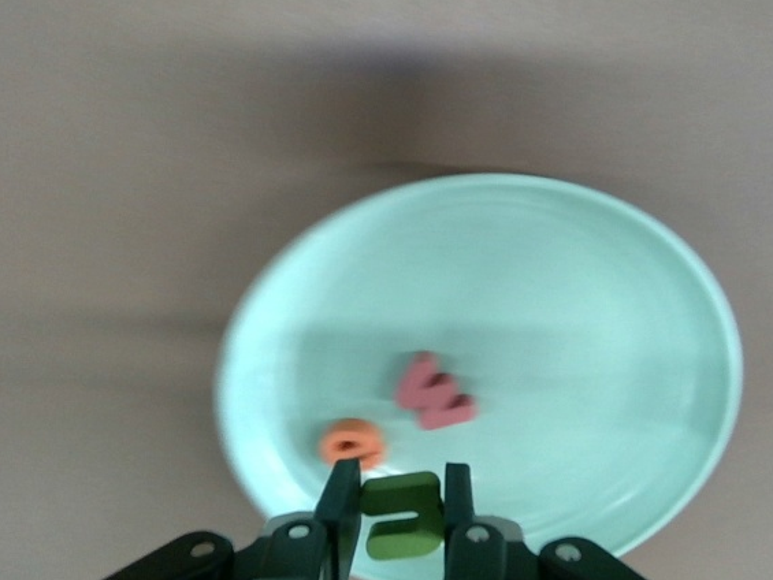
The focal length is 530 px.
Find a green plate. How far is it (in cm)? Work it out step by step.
Position in the image: (568, 311)
Endpoints: (231, 323), (740, 390)
Span in the image = √((740 - 231)² + (390 - 323)²) = 513 px
Physical span ≈ 18.7 cm
Depth = focal length · physical span / span in the image = 530 · 18.7 / 513 = 19.3 cm
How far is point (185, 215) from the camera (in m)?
0.192
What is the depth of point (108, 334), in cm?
21.3
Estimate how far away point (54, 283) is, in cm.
20.3
